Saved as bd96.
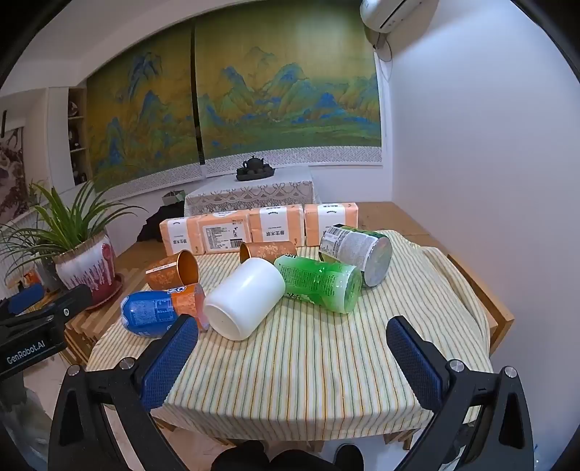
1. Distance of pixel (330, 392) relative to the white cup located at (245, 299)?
140 mm
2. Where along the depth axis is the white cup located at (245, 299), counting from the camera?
248 mm
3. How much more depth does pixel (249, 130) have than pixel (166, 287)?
1237 mm
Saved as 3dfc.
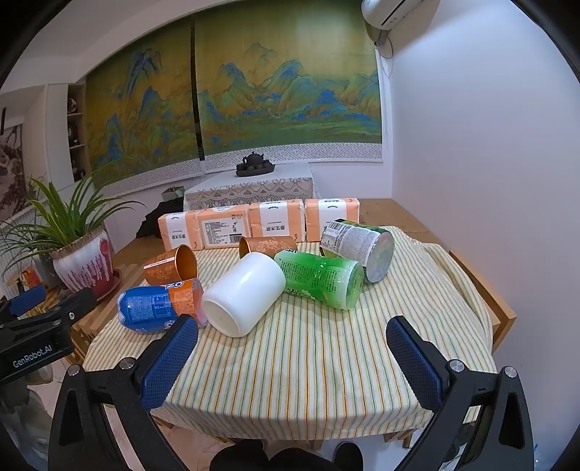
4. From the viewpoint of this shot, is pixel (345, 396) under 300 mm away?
yes
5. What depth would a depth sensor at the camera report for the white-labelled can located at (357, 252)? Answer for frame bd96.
310 mm
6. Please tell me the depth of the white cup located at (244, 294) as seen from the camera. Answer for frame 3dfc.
242 mm
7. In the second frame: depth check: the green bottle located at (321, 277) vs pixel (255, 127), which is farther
pixel (255, 127)
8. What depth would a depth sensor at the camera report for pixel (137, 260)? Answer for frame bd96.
1190 mm
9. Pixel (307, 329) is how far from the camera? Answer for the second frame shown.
268 mm
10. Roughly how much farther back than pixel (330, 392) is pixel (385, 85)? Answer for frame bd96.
1130 mm
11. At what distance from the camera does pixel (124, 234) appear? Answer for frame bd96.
1986 mm
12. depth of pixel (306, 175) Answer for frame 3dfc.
1127 mm
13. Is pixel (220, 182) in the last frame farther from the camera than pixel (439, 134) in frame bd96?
yes
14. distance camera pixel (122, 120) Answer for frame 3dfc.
1411 mm
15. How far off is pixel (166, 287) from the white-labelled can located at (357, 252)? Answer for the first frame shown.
316 mm
